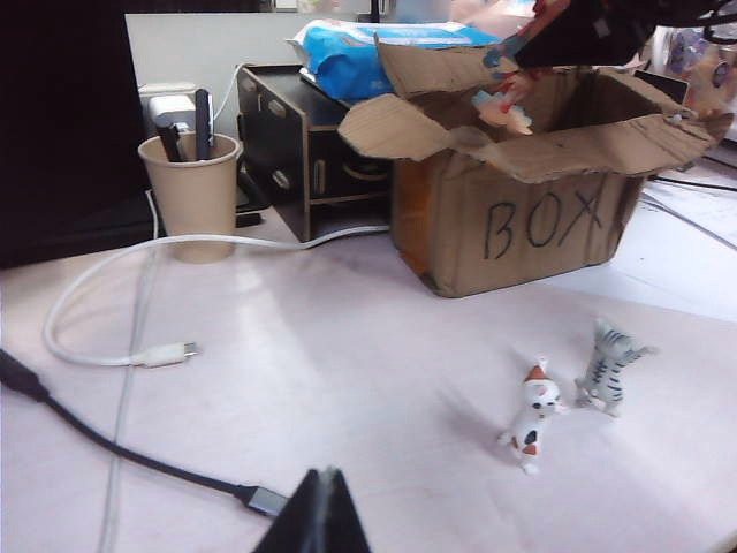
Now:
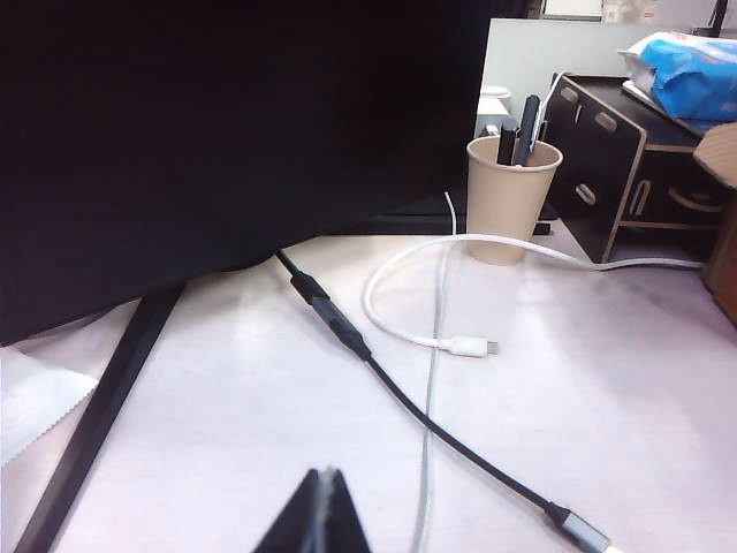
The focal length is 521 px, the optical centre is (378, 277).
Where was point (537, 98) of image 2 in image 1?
[205, 92]
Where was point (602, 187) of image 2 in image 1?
[292, 171]
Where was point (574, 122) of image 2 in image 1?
[258, 112]
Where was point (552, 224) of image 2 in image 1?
[262, 212]
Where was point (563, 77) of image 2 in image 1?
[243, 69]
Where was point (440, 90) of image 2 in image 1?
[82, 92]
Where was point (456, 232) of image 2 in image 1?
[156, 237]
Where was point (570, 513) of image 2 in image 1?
[258, 488]
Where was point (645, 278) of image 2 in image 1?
[346, 247]
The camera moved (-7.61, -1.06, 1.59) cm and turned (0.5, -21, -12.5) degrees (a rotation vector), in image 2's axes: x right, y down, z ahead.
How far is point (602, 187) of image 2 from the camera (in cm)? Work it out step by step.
Same point in image 1: (292, 171)
Lens distortion: small
With the camera's turn undone = (292, 171) rotated by (-0.5, 21, 12.5) degrees = (509, 179)
Shift in x = 509 − 602 = -93 px
Pixels from centre = 509 − 378 = 131 px
Depth = (focal length × move right − pixels from centre × move ahead) / shift = (521 × (-7.61) − 131 × 1.59) / (-93) = (-3964.81 − 208.29) / (-93) = -4173.1 / (-93) = 44.9 cm
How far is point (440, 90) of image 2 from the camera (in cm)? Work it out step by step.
Same point in image 1: (82, 92)
Lens distortion: small
With the camera's turn undone = (82, 92) rotated by (-0.5, 21, 12.5) degrees = (338, 83)
Shift in x = 338 − 440 = -102 px
Pixels from centre = 338 − 378 = -40 px
Depth = (focal length × move right − pixels from centre × move ahead) / shift = (521 × (-7.61) − (-40) × 1.59) / (-102) = (-3964.81 − (-63.6)) / (-102) = -3901.21 / (-102) = 38.2 cm
